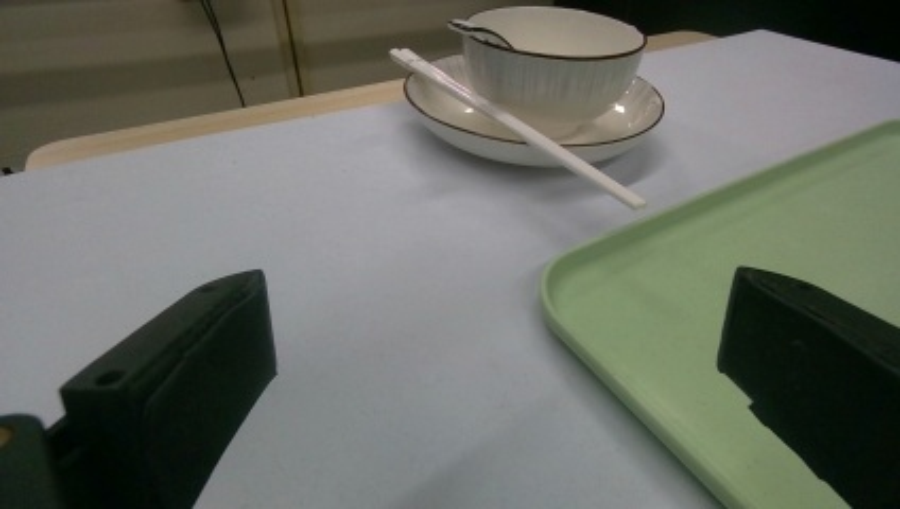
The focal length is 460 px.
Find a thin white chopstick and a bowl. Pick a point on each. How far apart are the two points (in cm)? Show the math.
Thin white chopstick: at (521, 128), depth ≈ 26.6 cm
Bowl: at (557, 79), depth ≈ 26.0 cm
Difference in the image plane ≈ 3.2 cm
Depth difference = 26.6 - 26.0 = 0.6 cm
Straight-line distance = √(difference in the image plane² + depth difference²) = √(3.2² + 0.6²) = 3.3 cm
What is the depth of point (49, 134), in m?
1.177
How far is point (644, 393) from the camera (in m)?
0.168
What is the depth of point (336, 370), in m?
0.178
